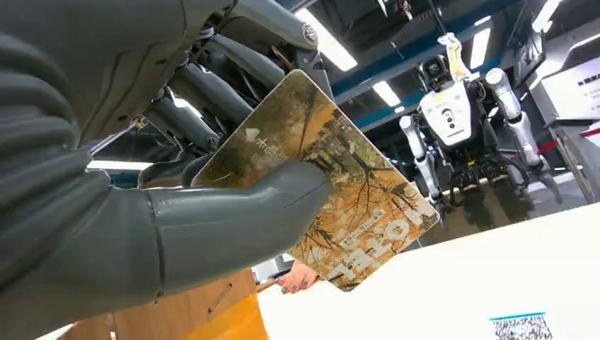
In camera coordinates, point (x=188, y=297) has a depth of nineteen centimetres.
